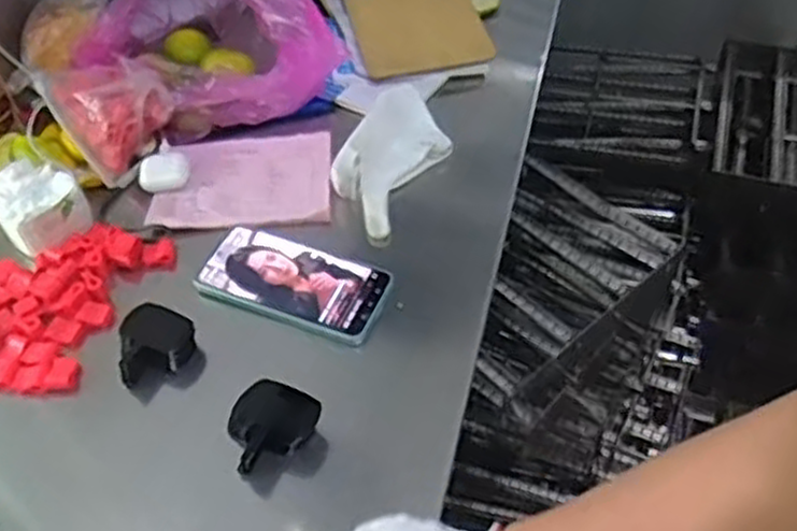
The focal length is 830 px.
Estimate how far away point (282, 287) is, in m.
0.705
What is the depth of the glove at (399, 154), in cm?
81.3
